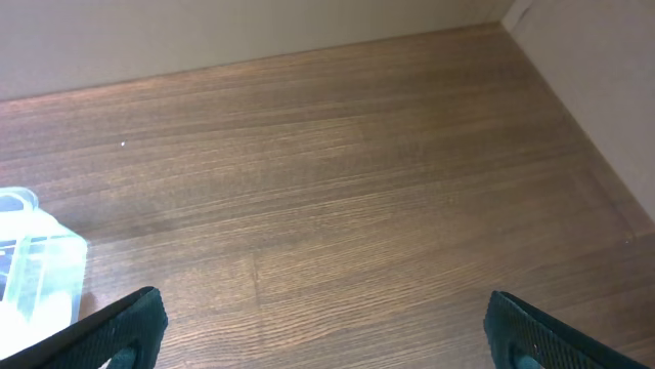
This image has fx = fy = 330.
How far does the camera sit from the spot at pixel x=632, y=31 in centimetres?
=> 39.4 centimetres, roughly.
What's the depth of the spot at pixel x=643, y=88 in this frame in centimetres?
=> 39.6 centimetres.
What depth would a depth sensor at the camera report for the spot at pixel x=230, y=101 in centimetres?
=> Its depth is about 45.0 centimetres.
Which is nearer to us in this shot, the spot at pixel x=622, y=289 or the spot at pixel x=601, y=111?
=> The spot at pixel x=622, y=289 is in front.
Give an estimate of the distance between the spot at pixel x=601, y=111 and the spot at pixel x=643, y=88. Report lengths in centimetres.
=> Best guess: 5.2 centimetres.
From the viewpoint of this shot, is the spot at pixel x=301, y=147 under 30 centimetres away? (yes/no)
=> No
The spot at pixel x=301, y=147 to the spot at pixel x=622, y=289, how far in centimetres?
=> Looks like 40.3 centimetres.
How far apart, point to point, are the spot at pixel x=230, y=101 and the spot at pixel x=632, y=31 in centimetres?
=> Best guess: 50.4 centimetres.
